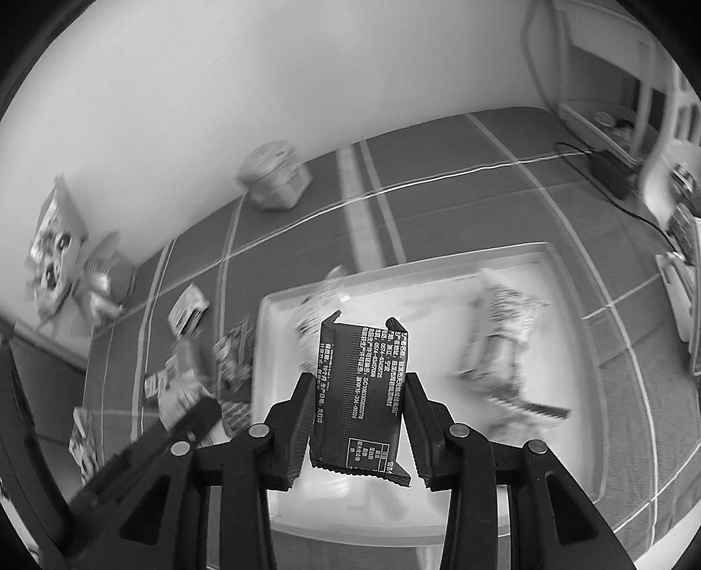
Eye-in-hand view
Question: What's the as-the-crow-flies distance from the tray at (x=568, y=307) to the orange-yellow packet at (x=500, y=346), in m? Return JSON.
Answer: {"result_m": 0.088}

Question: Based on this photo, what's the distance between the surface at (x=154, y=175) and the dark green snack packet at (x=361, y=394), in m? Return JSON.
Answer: {"result_m": 0.584}

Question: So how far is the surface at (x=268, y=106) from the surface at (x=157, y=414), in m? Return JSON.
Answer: {"result_m": 0.521}

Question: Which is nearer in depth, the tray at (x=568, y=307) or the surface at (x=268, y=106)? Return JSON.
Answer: {"result": "tray at (x=568, y=307)"}

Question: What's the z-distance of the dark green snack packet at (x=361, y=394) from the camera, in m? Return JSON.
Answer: {"result_m": 0.106}

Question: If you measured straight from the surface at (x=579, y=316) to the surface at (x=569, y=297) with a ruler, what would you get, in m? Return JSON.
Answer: {"result_m": 0.019}

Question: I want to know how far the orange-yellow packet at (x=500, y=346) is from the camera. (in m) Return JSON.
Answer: {"result_m": 0.169}

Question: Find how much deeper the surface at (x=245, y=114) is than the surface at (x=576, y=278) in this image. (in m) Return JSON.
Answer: {"result_m": 0.144}

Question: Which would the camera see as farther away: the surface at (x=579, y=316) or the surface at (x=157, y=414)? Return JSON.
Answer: {"result": "surface at (x=157, y=414)"}

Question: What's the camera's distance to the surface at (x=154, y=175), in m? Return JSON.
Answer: {"result_m": 0.387}

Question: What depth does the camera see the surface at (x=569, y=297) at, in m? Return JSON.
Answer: {"result_m": 0.177}

